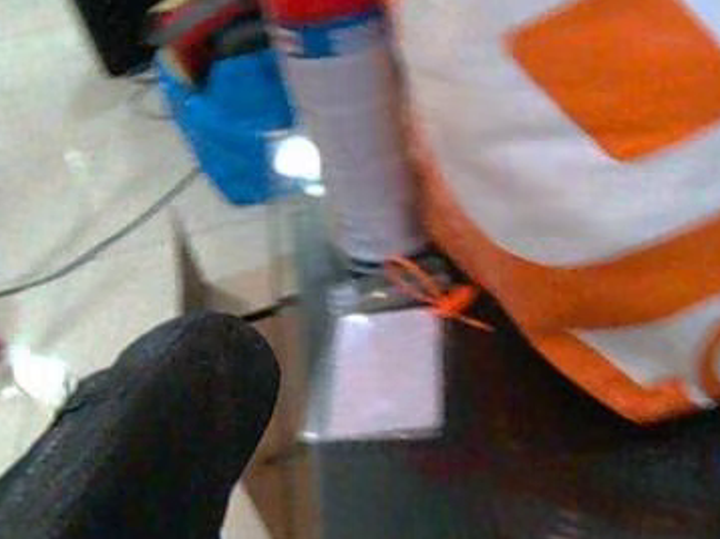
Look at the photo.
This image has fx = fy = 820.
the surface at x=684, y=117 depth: 0.251 m
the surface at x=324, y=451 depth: 0.363 m
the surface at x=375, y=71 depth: 0.373 m
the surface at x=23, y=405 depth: 1.182 m
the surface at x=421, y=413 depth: 0.360 m
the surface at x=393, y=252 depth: 0.437 m
